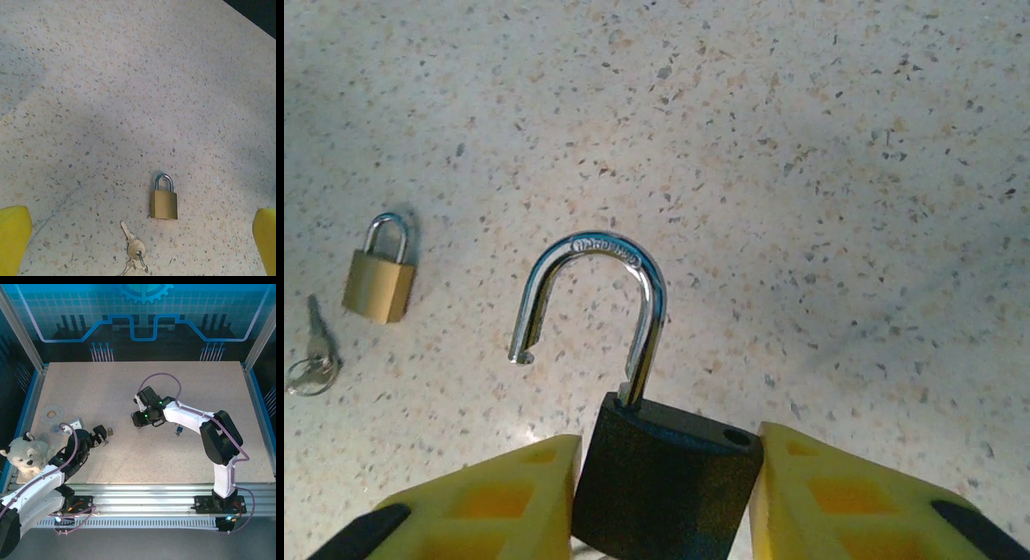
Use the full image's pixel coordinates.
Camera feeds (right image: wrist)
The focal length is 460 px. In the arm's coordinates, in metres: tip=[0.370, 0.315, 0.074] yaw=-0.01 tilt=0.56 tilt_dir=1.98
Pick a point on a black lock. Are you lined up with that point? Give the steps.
Black lock: pixel (668, 472)
Where the gripper would land: (665, 454)
Error right in the image: about 0.003 m
Error up in the image: about 0.000 m
Image right, in the arm's axes = (cos(yaw), sin(yaw)) = (cos(-0.01), sin(-0.01)) = (1.000, -0.010)
Image up, in the arm's axes = (-sin(yaw), cos(yaw)) = (0.010, 1.000)
Move = error right * image right + error up * image up = 0.003 * (1.000, -0.010) + 0.000 * (0.010, 1.000) = (0.003, 0.000) m
Goal = tip + move = (0.370, 0.315) + (0.003, 0.000) = (0.373, 0.315) m
Distance to move = sqrt(0.003^2 + 0.000^2) = 0.003 m
Lined up (within 0.02 m)? 0.003 < 0.02, so yes
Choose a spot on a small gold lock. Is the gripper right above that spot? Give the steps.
Small gold lock: pixel (379, 283)
Where the gripper would land: (665, 454)
Error right in the image: about -0.128 m
Error up in the image: about 0.040 m
Image right, in the arm's axes = (cos(yaw), sin(yaw)) = (cos(-0.01), sin(-0.01)) = (1.000, -0.010)
Image up, in the arm's axes = (-sin(yaw), cos(yaw)) = (0.010, 1.000)
Move = error right * image right + error up * image up = -0.128 * (1.000, -0.010) + 0.040 * (0.010, 1.000) = (-0.128, 0.041) m
Goal = tip + move = (0.370, 0.315) + (-0.128, 0.041) = (0.242, 0.356) m
Distance to move = sqrt((-0.128)^2 + 0.041^2) = 0.134 m
Lined up (within 0.02 m)? 0.134 >= 0.02, so no
